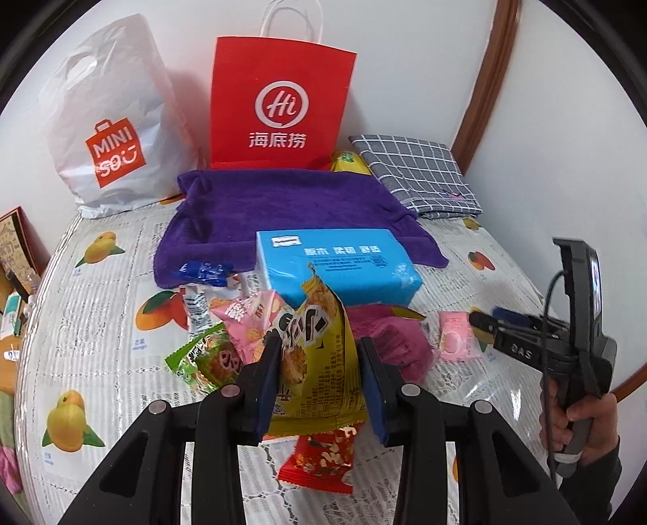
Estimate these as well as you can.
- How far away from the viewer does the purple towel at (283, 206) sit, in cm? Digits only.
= 37.4
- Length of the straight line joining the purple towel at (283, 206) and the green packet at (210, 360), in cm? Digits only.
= 28.6
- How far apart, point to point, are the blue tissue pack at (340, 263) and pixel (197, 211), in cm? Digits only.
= 20.8
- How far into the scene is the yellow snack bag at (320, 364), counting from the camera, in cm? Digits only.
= 9.1
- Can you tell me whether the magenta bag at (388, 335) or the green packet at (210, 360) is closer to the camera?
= green packet
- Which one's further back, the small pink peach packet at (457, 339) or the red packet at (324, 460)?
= small pink peach packet
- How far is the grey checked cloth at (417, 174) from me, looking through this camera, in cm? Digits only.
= 50.4
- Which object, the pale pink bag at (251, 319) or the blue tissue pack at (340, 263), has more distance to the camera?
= blue tissue pack
